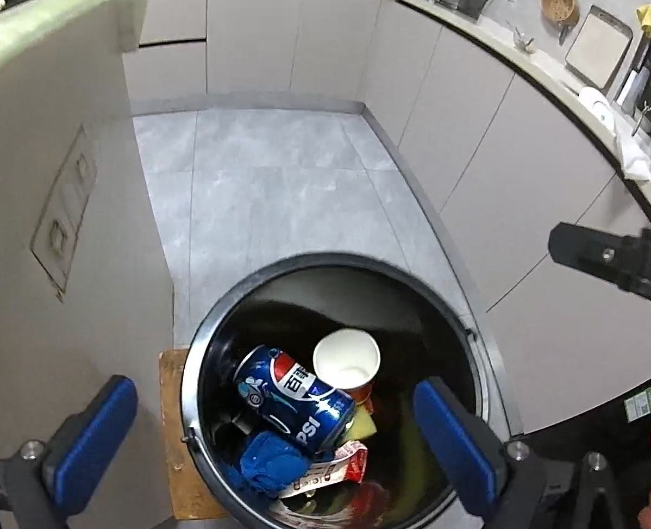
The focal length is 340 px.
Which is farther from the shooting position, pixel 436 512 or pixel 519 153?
pixel 519 153

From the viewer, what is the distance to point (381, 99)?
1.53 meters

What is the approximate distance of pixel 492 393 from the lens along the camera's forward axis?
0.98m

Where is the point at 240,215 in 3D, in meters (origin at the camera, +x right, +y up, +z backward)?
(-0.306, 0.180, -1.169)

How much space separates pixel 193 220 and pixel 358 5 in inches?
50.47

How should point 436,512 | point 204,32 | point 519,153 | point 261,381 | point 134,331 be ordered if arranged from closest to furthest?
point 436,512, point 261,381, point 134,331, point 519,153, point 204,32

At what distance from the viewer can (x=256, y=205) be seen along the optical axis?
1217 mm

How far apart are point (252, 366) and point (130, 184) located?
0.42 metres

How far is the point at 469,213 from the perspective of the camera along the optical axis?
109.6 cm

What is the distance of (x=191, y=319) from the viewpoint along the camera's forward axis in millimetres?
899

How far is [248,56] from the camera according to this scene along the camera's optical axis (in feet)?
4.47

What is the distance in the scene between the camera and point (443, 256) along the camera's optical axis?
128.0 centimetres

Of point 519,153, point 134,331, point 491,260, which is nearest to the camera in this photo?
point 134,331

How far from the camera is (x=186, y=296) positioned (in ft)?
3.08

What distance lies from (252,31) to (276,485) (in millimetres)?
1666

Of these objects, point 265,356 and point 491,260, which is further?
point 491,260

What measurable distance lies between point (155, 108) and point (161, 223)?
0.83 meters

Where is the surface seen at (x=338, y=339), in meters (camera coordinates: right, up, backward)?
(0.015, -0.077, -0.338)

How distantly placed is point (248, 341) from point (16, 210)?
0.23 m

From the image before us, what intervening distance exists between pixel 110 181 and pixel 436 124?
46.10 inches

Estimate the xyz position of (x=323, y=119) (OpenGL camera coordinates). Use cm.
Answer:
(0.8, 79.2, -169.4)

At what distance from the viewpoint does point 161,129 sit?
140.6 centimetres

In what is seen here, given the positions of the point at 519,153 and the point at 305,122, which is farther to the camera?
the point at 305,122
